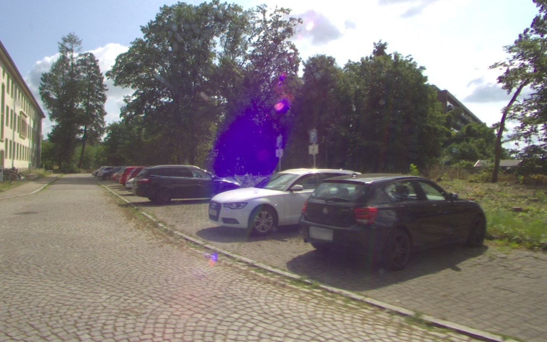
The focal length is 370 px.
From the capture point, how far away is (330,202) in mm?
6148

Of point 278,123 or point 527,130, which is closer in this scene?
point 527,130

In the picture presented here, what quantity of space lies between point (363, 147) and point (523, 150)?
2338cm

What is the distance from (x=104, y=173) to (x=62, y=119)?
1629 inches

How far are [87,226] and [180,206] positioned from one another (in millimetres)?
5075

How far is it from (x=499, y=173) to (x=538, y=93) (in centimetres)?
771

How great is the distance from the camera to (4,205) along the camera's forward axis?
13014 mm

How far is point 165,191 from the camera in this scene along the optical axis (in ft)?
47.9

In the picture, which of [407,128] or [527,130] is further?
[407,128]

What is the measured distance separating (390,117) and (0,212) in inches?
1568

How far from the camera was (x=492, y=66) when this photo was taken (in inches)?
1255

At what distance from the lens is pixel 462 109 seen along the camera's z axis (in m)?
79.6

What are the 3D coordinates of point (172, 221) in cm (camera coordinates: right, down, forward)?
(-289, 138, 1034)

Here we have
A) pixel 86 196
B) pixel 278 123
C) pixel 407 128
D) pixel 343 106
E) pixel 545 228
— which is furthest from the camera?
pixel 278 123

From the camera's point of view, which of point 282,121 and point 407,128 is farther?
point 282,121

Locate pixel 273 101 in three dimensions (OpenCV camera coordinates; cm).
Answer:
(-8, -997, 5487)

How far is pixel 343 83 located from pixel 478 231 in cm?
4540

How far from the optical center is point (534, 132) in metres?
33.2

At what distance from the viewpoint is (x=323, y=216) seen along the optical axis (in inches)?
244

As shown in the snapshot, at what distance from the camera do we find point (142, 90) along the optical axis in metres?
46.4

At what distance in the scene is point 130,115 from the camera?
175 feet

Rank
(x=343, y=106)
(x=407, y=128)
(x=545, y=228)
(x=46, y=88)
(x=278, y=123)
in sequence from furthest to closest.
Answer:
(x=46, y=88) → (x=278, y=123) → (x=343, y=106) → (x=407, y=128) → (x=545, y=228)

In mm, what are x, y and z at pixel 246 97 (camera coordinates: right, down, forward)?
(-3438, -8750, 45435)
